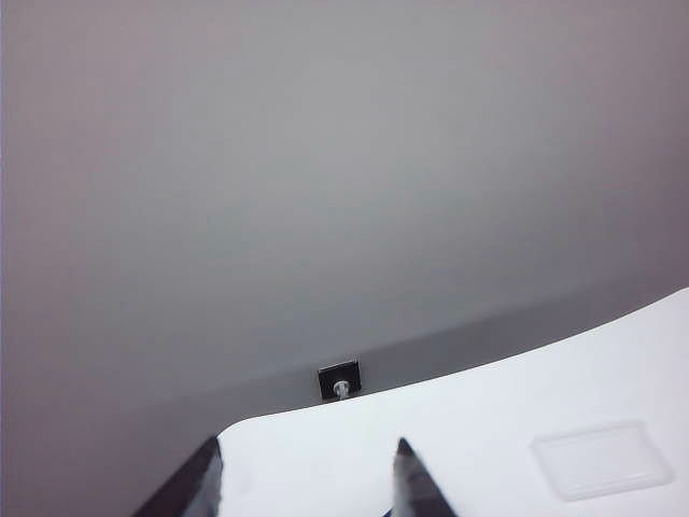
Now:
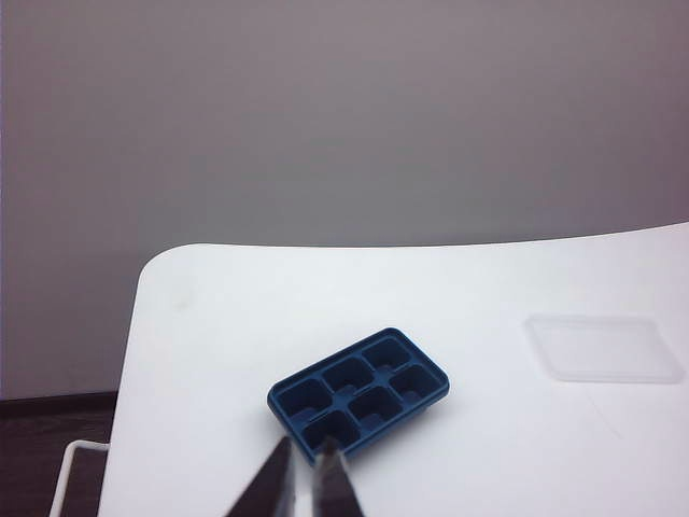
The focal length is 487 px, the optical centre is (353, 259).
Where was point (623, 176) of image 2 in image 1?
[613, 237]
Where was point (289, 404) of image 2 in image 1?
out of view
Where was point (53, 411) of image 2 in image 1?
out of view
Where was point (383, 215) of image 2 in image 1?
[400, 315]
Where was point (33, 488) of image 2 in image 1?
out of view
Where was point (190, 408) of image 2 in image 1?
out of view
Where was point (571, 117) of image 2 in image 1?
[550, 202]
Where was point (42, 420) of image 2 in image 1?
out of view
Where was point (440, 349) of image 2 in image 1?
[462, 488]
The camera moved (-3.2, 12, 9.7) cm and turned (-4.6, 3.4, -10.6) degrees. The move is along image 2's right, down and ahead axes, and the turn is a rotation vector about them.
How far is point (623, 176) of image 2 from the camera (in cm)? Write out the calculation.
Same point in image 1: (613, 237)
Lens distortion: small
Without the rotation = (613, 237) rotated by (4.6, -3.4, 10.6) degrees = (581, 244)
Shift in y = 244 - 176 = 68 px
Pixels from centre = 244 - 259 = -15 px
Depth = (focal length * move down - pixels from centre * move ahead) / shift = (487 * 12 - (-15) * 9.7) / 68 = (5844 - (-145.5)) / 68 = 5989.5 / 68 = 88.1 cm
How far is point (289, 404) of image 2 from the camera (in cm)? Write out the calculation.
Same point in image 1: out of view, so can't triangulate
Depth by eye: about 31.2 cm
